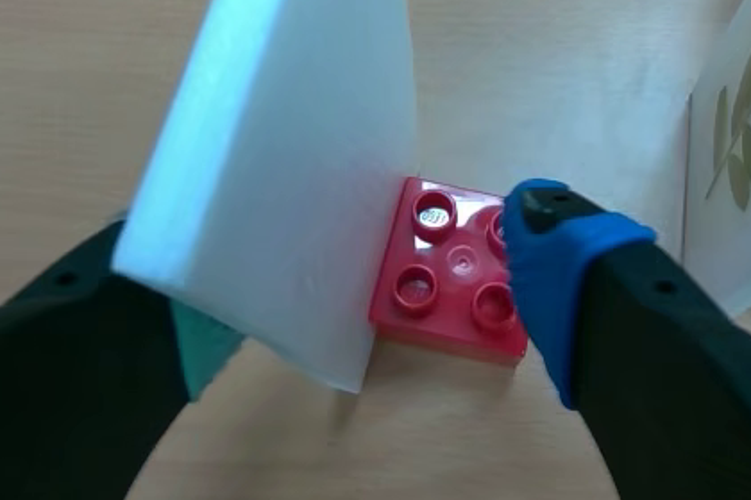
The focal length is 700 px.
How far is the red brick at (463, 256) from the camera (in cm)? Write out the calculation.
True size ≈ 3.6 cm
Edge pixels: (443, 351), (477, 192)
Apparent size = √((477 - 443)² + (351 - 192)²) = 163 px
Distance from the camera = focal length · true size / apparent size = 700 · 3.6 / 163 = 15.5 cm
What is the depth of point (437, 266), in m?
0.155
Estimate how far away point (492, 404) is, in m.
0.154
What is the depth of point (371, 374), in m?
0.158
